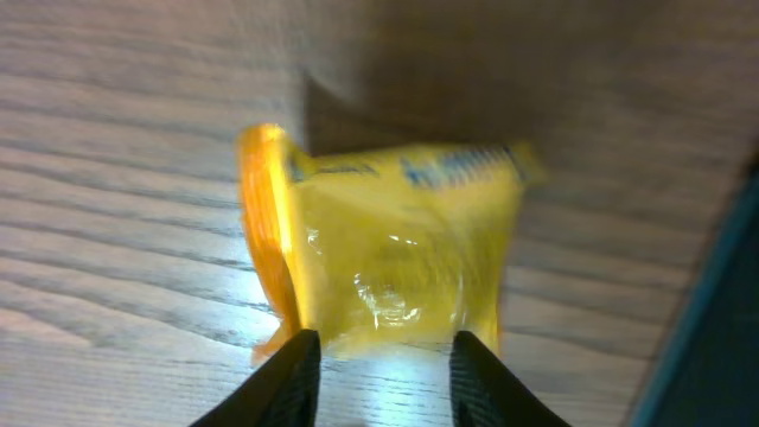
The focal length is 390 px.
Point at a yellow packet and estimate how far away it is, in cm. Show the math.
Position in the image: (377, 225)
Edges: (247, 238), (506, 245)
Span in pixels = √((506 − 247)² + (245 − 238)²) = 259 px
Real span ≈ 7.9 cm
Depth = focal length × real span / span in pixels = 390 × 7.9 / 259 = 11.9 cm
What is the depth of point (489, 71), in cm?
10.3
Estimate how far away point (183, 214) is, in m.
0.123
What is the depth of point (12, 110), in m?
0.114
